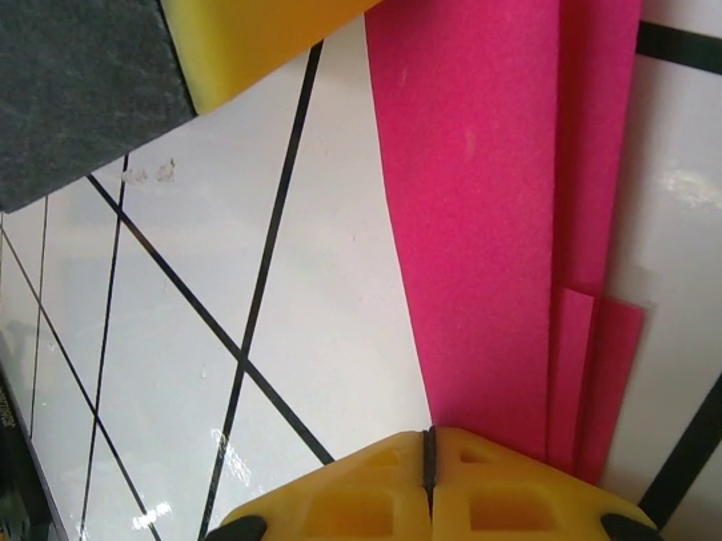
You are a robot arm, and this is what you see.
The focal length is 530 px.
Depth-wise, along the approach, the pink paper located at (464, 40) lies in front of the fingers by 20 mm.
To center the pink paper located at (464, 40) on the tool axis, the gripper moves 5 mm right and 67 mm up.
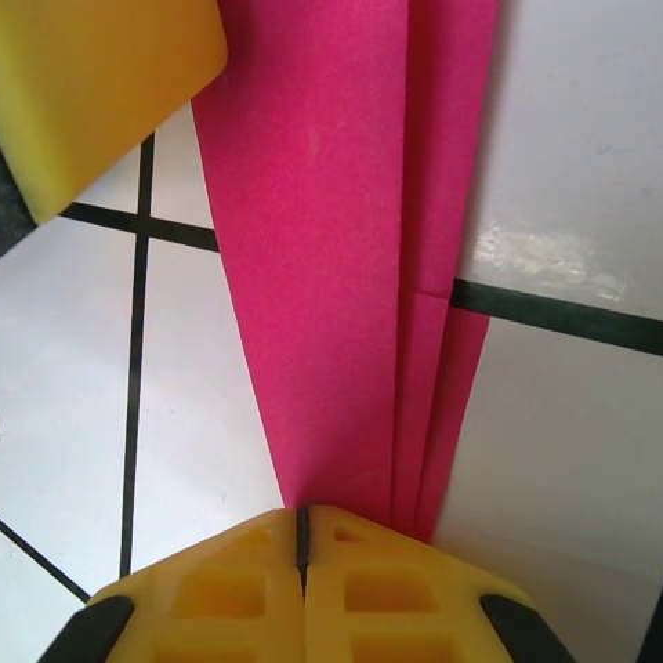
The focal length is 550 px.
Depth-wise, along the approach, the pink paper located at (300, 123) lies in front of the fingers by 18 mm.
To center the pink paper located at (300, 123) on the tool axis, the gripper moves 1 mm left and 65 mm up.
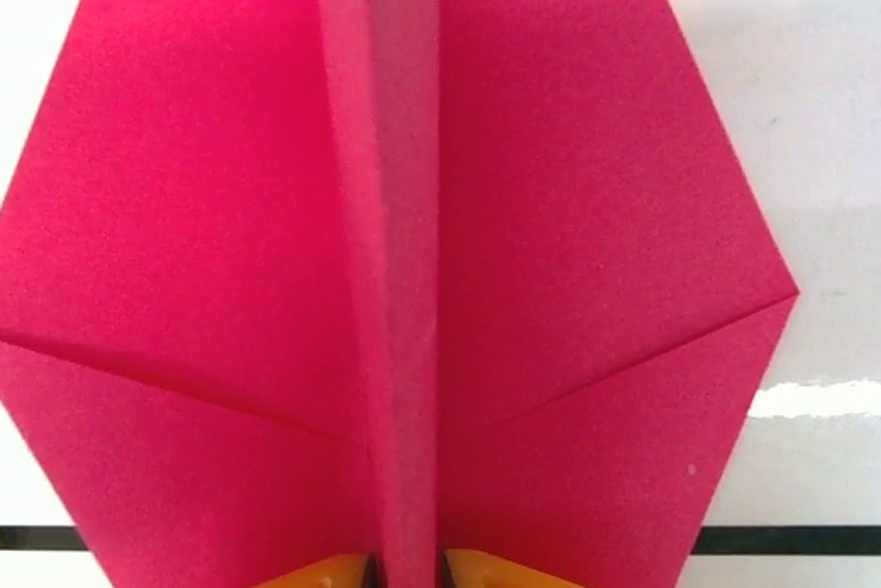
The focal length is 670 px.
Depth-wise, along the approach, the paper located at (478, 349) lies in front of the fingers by 10 mm.
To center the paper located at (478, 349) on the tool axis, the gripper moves 9 mm right and 32 mm up.
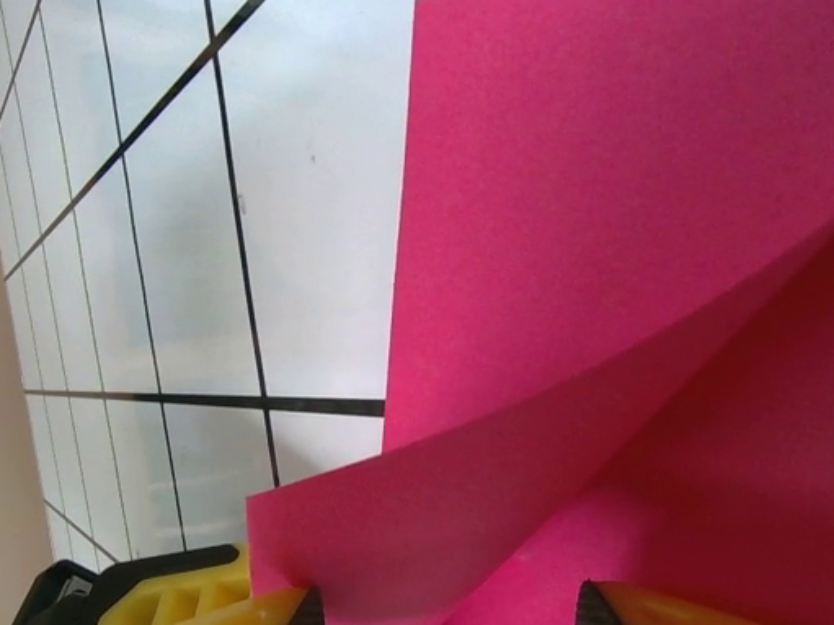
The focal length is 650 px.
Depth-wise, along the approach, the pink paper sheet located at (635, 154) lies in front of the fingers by 22 mm.
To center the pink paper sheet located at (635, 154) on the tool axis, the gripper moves 24 mm right and 61 mm up.
